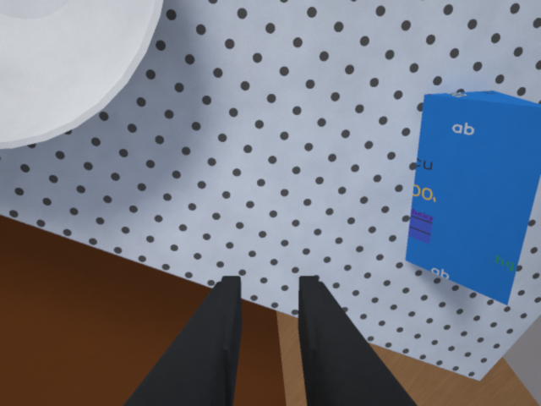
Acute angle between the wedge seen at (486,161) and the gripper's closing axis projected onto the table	88 deg
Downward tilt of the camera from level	65 deg
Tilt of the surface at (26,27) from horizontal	14 deg
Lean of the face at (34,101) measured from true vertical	32 deg
